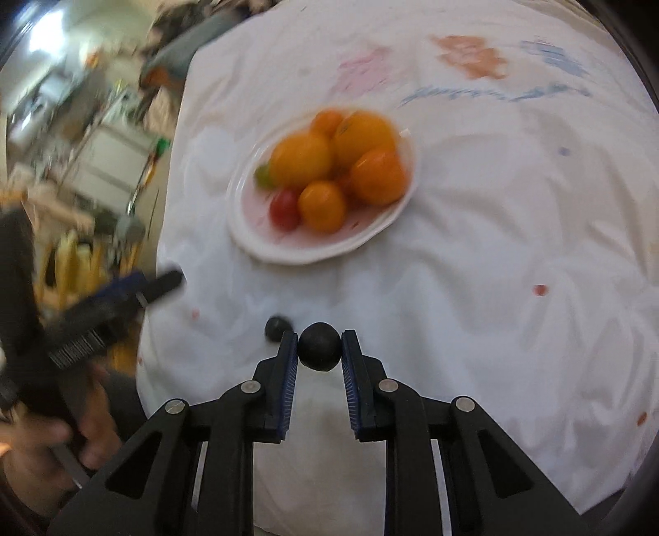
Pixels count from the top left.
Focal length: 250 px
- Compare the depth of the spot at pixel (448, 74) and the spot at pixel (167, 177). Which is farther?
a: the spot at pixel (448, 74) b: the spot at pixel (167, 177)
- b
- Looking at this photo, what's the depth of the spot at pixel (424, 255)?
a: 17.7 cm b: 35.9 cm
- a
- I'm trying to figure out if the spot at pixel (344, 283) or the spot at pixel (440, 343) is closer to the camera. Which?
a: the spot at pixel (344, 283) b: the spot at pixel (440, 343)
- b
